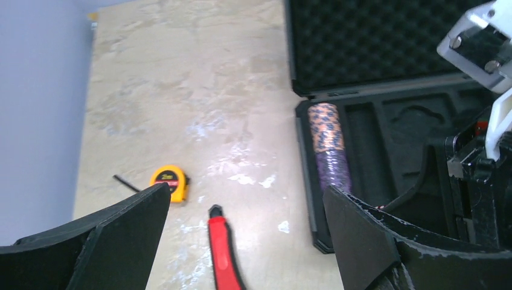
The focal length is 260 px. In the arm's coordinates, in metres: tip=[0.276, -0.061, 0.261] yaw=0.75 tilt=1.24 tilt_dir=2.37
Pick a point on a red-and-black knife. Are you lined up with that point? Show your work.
Red-and-black knife: at (226, 273)
Going straight down, the gripper lands at: (276, 229)
Offset right in the image: about -0.067 m
Offset up in the image: about -0.058 m
Image right, in the arm's axes = (cos(yaw), sin(yaw)) = (cos(0.75), sin(0.75)) = (0.732, 0.682)
Image up, in the arm's axes = (-sin(yaw), cos(yaw)) = (-0.682, 0.732)
Move = offset right * image right + offset up * image up = -0.067 * (0.732, 0.682) + (-0.058) * (-0.682, 0.732) = (-0.009, -0.088) m
Target = tip + move = (0.276, -0.061) + (-0.009, -0.088) = (0.267, -0.149) m
Length of the move = sqrt((-0.009)^2 + (-0.088)^2) = 0.088 m
Lined up (within 0.02 m)? 0.088 >= 0.02, so no
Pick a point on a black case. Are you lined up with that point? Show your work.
Black case: at (368, 67)
Going straight down, the gripper lands at: (276, 229)
Offset right in the image: about 0.142 m
Offset up in the image: about 0.217 m
Image right, in the arm's axes = (cos(yaw), sin(yaw)) = (cos(0.75), sin(0.75)) = (0.732, 0.682)
Image up, in the arm's axes = (-sin(yaw), cos(yaw)) = (-0.682, 0.732)
Move = offset right * image right + offset up * image up = 0.142 * (0.732, 0.682) + 0.217 * (-0.682, 0.732) = (-0.044, 0.256) m
Target = tip + move = (0.276, -0.061) + (-0.044, 0.256) = (0.232, 0.195) m
Length of the move = sqrt((-0.044)^2 + 0.256^2) = 0.260 m
Lined up (within 0.02 m)? 0.260 >= 0.02, so no
